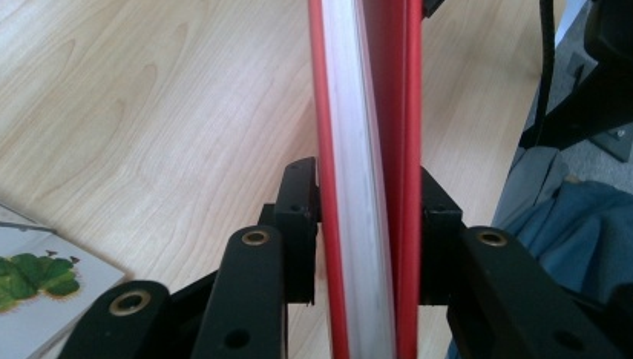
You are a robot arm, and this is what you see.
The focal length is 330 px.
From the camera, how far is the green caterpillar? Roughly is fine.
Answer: 8 in
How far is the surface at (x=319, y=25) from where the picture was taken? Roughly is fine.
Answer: 3 in
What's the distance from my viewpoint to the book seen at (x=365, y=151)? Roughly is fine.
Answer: 3 in
